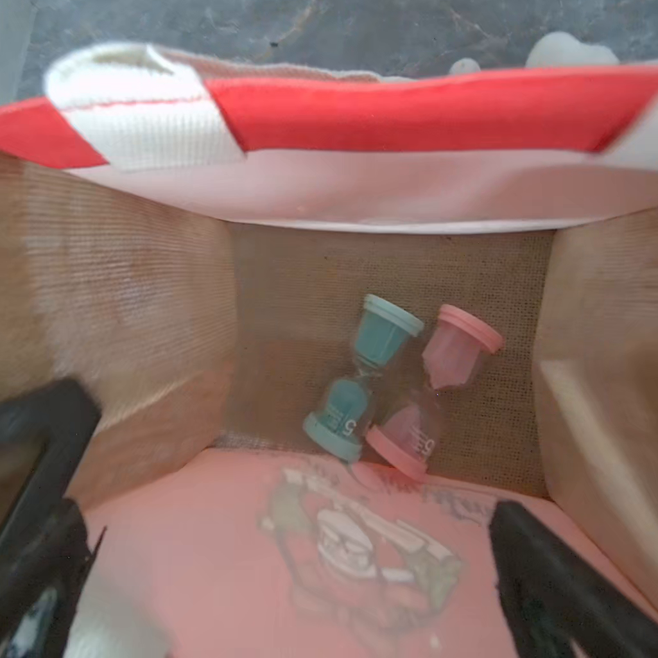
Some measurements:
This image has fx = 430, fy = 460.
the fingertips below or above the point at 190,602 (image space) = above
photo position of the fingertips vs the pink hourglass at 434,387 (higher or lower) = lower
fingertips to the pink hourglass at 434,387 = 23 centimeters
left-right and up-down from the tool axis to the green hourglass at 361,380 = right: 4 centimeters and down: 12 centimeters
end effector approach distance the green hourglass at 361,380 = 19 centimeters
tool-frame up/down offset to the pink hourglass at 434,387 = down: 11 centimeters
